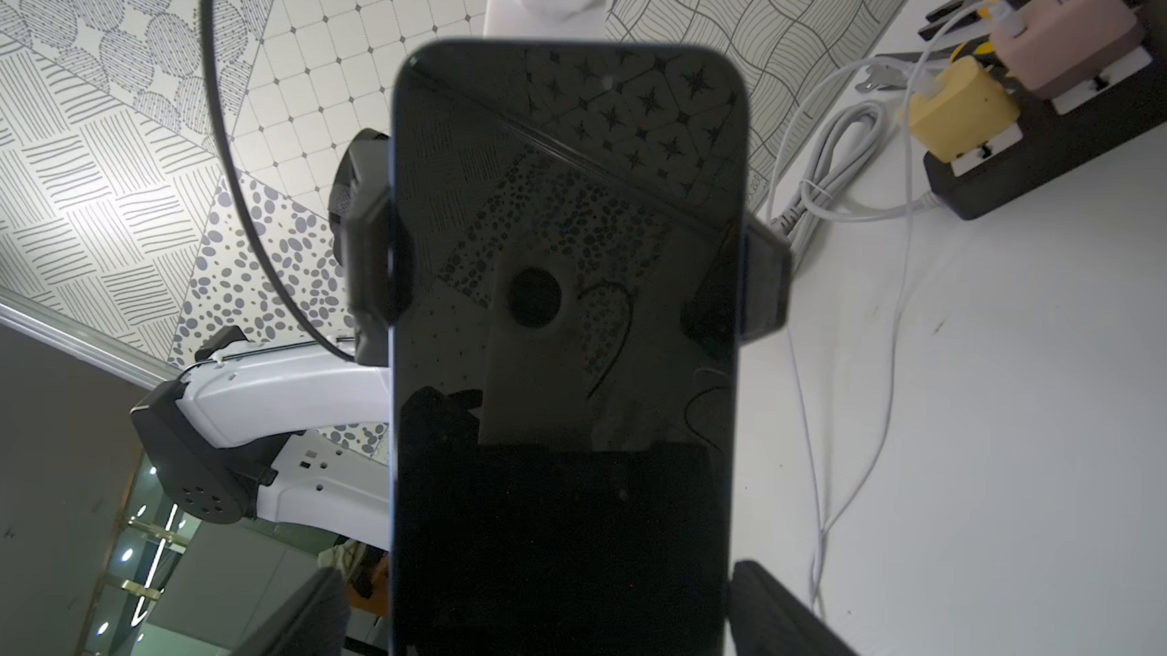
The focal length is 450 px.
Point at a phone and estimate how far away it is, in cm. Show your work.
Location: (572, 225)
Opposite edges: (393, 392), (734, 392)
Size in pixels = 734 - 393 = 341 px
Physical size ~ 6.8 cm
Distance = focal length * physical size / size in pixels = 450 * 6.8 / 341 = 9.0 cm
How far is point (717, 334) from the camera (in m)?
0.090
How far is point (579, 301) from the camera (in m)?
0.089
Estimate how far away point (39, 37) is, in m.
0.534
